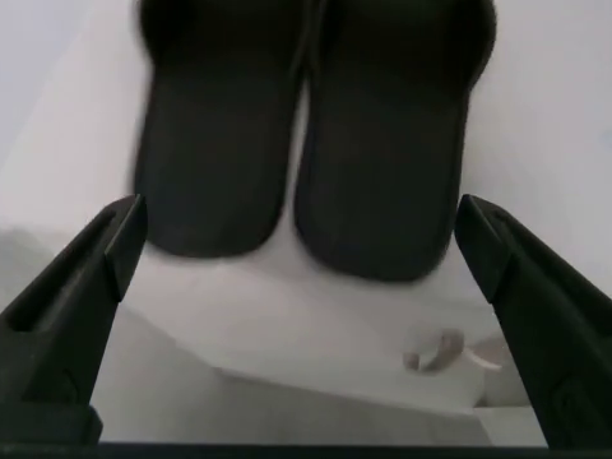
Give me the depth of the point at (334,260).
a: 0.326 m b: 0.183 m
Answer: b: 0.183 m
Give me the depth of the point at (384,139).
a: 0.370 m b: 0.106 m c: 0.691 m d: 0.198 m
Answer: d: 0.198 m
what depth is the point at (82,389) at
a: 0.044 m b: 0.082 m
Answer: b: 0.082 m
